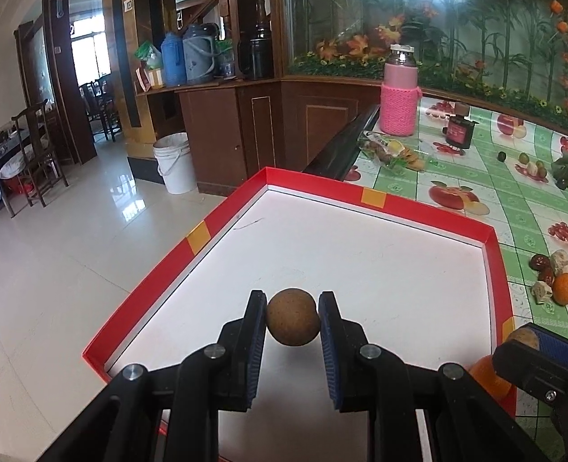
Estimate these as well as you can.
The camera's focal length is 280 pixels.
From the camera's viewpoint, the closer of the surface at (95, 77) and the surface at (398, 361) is the surface at (398, 361).
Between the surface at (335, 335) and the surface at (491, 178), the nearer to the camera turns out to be the surface at (335, 335).
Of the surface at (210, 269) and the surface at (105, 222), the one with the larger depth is the surface at (105, 222).
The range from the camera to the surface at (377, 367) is 69 mm.
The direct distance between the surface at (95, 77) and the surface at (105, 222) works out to 3108 mm.
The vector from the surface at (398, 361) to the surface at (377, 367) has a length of 7 mm.
